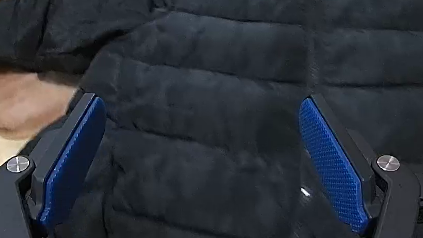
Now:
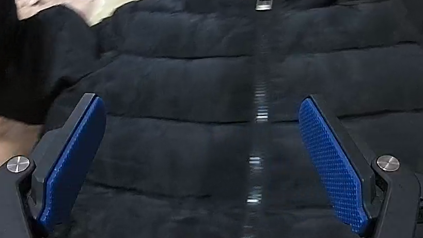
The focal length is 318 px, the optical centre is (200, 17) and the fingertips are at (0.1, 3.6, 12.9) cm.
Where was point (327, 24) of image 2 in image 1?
[372, 5]
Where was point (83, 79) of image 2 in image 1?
[135, 30]
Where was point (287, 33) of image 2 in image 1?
[336, 8]
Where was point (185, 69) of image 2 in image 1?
[240, 29]
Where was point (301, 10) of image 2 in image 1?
out of view
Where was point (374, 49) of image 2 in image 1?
[413, 32]
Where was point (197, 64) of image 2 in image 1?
[251, 26]
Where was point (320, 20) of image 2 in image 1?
[365, 1]
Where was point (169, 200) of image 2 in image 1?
[225, 149]
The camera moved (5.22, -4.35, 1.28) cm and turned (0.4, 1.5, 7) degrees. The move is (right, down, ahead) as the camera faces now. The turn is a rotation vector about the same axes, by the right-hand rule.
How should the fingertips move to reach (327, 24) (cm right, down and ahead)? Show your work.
Match in image 1: (372, 5)
Lens distortion: too large to triangulate
Depth ≈ 33.2 cm
Right of the camera ≈ 14.0 cm
Down from the camera ≈ 0.8 cm
Offset = (right, down, depth) - fingertips = (14.0, 0.8, 33.2) - (0.1, 3.6, 12.9) = (13.9, -2.8, 20.3) cm
Between the fingers? no
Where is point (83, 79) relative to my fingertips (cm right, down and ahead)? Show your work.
Match in image 1: (135, 30)
Lens distortion: too large to triangulate
Depth ≈ 33.7 cm
Right of the camera ≈ -13.2 cm
Down from the camera ≈ 7.1 cm
Offset = (right, down, depth) - fingertips = (-13.2, 7.1, 33.7) - (0.1, 3.6, 12.9) = (-13.3, 3.5, 20.8) cm
Between the fingers? no
